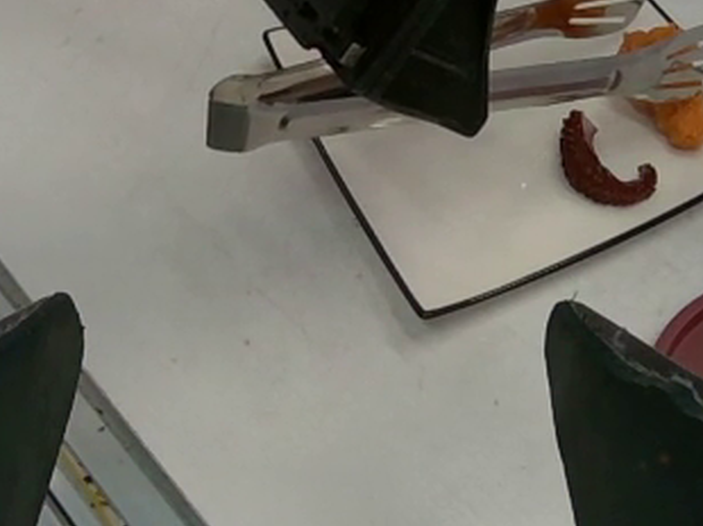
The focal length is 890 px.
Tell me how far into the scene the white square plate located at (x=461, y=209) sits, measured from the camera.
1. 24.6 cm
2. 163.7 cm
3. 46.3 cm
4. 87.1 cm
3

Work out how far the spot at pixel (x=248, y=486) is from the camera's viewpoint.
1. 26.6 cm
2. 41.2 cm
2

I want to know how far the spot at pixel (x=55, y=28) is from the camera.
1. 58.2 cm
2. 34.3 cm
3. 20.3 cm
1

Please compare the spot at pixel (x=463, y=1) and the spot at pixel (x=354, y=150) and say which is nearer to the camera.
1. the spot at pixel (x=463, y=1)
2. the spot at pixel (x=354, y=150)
1

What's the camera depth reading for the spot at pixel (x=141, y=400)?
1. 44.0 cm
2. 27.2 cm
1

